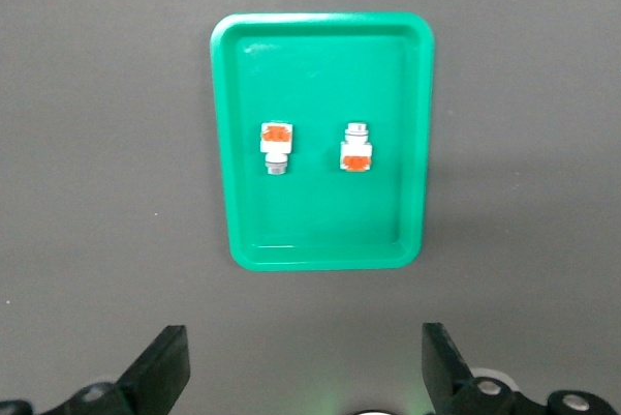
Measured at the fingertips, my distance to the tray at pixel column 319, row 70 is 41.0 centimeters.
